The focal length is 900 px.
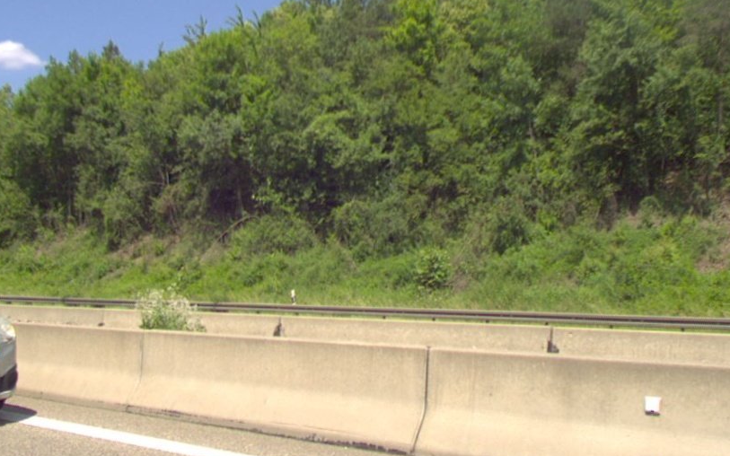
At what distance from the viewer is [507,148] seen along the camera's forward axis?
3938 centimetres

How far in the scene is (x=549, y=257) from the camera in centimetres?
3587

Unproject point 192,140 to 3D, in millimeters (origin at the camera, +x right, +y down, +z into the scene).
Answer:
(-9685, -4759, 49605)

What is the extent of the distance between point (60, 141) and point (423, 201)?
102 ft

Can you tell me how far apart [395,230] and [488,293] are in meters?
7.10

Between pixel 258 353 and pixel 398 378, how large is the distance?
61.0 inches

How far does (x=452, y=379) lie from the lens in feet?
22.6

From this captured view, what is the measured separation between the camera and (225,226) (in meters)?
51.0

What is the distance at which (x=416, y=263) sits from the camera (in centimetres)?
3801

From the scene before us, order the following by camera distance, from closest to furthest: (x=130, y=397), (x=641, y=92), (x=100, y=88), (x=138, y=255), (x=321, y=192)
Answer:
(x=130, y=397)
(x=641, y=92)
(x=321, y=192)
(x=138, y=255)
(x=100, y=88)

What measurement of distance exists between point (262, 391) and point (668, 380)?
3.53 meters

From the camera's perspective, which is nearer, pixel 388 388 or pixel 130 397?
pixel 388 388

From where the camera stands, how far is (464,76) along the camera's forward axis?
44470mm

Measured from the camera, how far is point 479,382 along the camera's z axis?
680 centimetres

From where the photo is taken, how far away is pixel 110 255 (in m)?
54.6

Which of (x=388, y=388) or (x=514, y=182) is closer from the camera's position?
(x=388, y=388)

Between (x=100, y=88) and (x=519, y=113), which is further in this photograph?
(x=100, y=88)

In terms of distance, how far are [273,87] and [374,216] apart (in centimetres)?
1303

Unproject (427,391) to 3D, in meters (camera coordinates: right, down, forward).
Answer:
(0.48, 1.25, 7.05)

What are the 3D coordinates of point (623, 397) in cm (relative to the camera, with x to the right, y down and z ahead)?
(170, 110, 612)

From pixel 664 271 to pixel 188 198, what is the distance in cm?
3059

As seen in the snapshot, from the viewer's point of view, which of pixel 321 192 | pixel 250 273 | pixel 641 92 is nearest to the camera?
pixel 641 92

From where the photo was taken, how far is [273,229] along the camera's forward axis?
45732 mm
